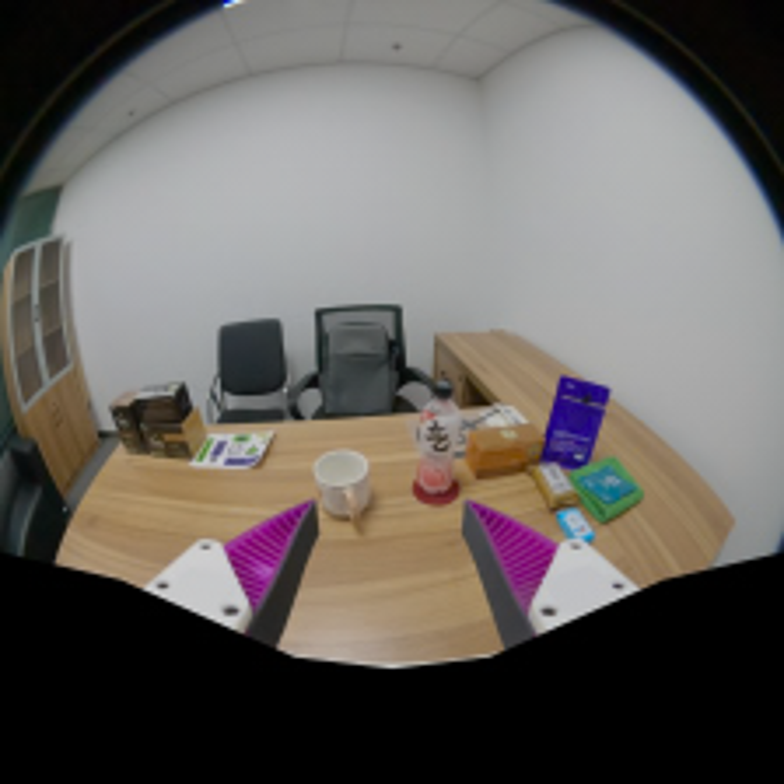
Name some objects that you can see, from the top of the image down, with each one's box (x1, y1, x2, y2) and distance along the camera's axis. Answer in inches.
1. black office chair: [287, 304, 434, 420]; 51.8 in
2. black office chair: [206, 318, 287, 424]; 57.4 in
3. wooden cabinet: [434, 336, 497, 406]; 46.4 in
4. purple pouch: [542, 374, 609, 469]; 21.9 in
5. plastic drink bottle: [416, 382, 462, 494]; 18.2 in
6. black brown box: [133, 382, 192, 424]; 20.8 in
7. black brown box: [140, 410, 206, 458]; 22.3 in
8. white green booklet: [189, 430, 273, 469]; 25.5 in
9. white mug: [315, 452, 371, 522]; 21.0 in
10. green packet: [570, 458, 644, 522]; 17.9 in
11. yellow snack package: [528, 462, 581, 511]; 20.4 in
12. small blue packet: [578, 466, 637, 504]; 18.7 in
13. red round coaster: [413, 480, 458, 504]; 21.0 in
14. small blue packet: [556, 508, 595, 542]; 16.3 in

